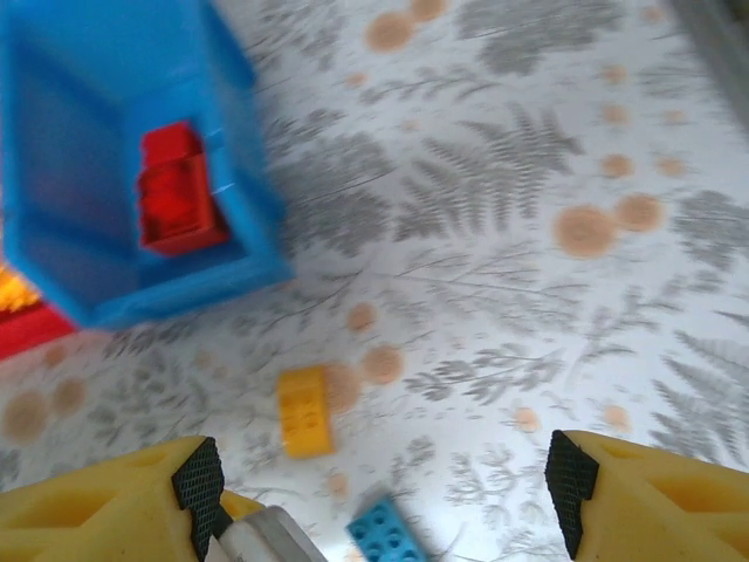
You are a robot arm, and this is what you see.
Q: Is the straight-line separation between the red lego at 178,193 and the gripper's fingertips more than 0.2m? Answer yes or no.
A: Yes.
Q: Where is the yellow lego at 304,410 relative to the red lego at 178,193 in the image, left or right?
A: Right.
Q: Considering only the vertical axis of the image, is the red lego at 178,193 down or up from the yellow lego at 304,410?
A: Up.
